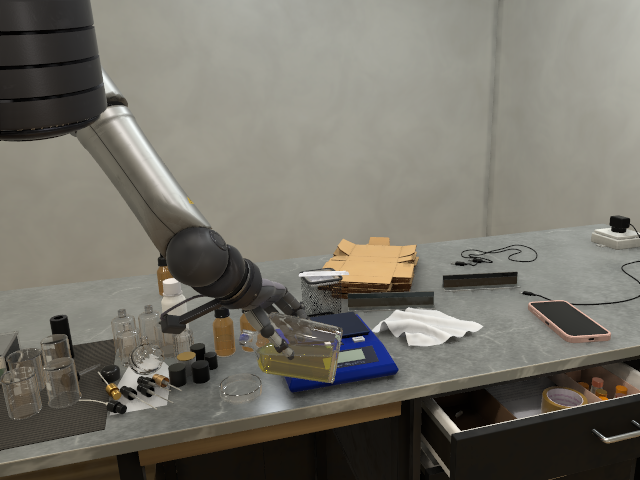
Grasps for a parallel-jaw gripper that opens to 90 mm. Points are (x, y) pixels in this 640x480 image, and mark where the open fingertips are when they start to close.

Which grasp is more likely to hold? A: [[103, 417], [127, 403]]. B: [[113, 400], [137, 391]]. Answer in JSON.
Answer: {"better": "A", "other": "misses"}

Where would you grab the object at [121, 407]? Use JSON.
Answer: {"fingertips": [[105, 417], [126, 403]]}

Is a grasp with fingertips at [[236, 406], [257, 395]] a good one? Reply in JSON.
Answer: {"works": false, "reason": "finger_hits_object"}

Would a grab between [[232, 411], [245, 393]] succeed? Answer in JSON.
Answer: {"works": true}

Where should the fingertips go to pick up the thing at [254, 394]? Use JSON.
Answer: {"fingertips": [[234, 392], [248, 411]]}

